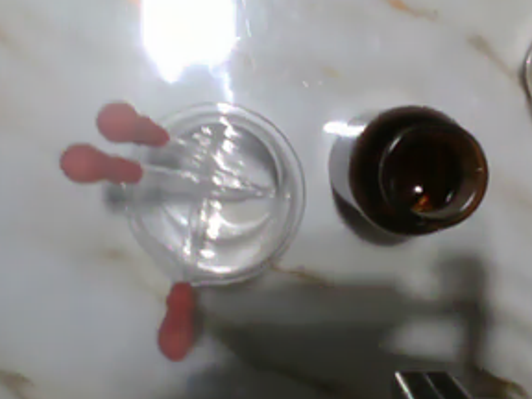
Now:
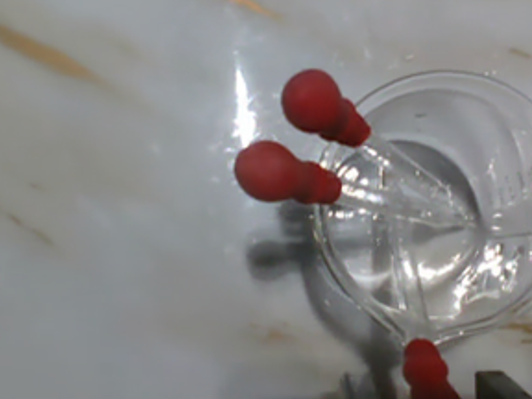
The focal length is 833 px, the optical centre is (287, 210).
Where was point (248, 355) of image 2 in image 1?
[94, 263]
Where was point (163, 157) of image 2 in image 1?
[50, 107]
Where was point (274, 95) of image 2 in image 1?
[142, 73]
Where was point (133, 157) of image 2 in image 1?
[27, 104]
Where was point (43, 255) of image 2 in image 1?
out of view
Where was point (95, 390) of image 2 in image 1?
out of view
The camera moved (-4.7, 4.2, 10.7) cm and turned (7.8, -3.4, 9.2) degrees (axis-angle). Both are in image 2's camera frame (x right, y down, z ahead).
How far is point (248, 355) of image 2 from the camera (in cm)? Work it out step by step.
Same point in image 1: (94, 263)
Lens distortion: small
Without the rotation = (94, 263) rotated by (-7.8, 3.4, -9.2) degrees = (162, 404)
Disparity in x = 162 - 248 = -86 px
Pixels from centre = 162 - 287 = -125 px
Depth = (focal length × move right - pixels from centre × move ahead) / disparity = (833 × (-4.7) - (-125) × 10.7) / (-86) = (-3915.1 - (-1337.5)) / (-86) = -2577.6 / (-86) = 30.0 cm
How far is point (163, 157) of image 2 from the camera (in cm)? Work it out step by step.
Same point in image 1: (50, 107)
Lens distortion: small
Without the rotation = (50, 107) rotated by (-7.8, 3.4, -9.2) degrees = (99, 256)
Disparity in y = 256 - 157 = 99 px
Pixels from centre = 256 - 210 = 46 px
Depth = (focal length × move down - pixels from centre × move ahead) / disparity = (833 × 4.2 - 46 × 10.7) / 99 = (3498.6 - 492.2) / 99 = 3006.4 / 99 = 30.4 cm
